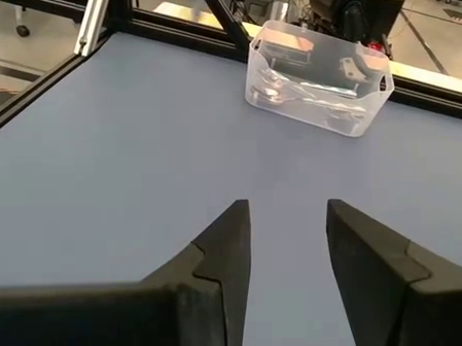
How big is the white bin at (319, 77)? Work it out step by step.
Physical size ≈ 18.6 cm
Edges: (249, 56), (385, 100)
Size in pixels = √((385 − 249)² + (100 − 56)²) = 143 px
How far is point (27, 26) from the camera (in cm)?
221.9
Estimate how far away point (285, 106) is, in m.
0.469
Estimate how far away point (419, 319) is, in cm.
5.7
